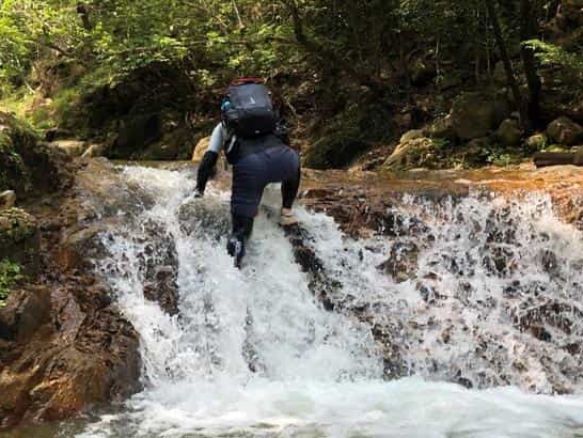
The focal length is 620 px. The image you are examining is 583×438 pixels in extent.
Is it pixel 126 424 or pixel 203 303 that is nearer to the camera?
pixel 126 424

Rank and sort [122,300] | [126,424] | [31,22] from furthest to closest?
[31,22], [122,300], [126,424]

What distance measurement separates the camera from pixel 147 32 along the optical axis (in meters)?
13.4

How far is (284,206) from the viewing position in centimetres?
709

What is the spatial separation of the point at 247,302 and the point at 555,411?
117 inches

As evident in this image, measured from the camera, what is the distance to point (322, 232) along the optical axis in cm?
721

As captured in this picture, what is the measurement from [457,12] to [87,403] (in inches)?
393

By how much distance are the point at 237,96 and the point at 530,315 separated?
12.4ft

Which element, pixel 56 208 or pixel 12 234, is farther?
pixel 56 208

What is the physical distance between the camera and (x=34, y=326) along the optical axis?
529 centimetres

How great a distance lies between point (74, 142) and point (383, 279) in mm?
11661

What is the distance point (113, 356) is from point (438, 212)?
4.05 m

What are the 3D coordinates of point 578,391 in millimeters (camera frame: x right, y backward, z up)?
(2629, -5755, -1579)

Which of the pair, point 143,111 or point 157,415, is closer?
point 157,415

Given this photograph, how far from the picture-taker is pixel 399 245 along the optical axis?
282 inches

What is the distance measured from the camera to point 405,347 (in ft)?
20.3

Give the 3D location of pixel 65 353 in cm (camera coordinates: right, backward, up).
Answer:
(-189, -527, -112)

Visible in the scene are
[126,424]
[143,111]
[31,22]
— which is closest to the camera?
[126,424]

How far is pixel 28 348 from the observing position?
5166 millimetres

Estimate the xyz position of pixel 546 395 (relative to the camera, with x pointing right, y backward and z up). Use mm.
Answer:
(2281, -5624, -1581)

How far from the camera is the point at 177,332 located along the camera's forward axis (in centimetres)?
600

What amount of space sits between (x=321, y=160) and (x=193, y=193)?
21.4ft

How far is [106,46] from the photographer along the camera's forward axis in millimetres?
12827
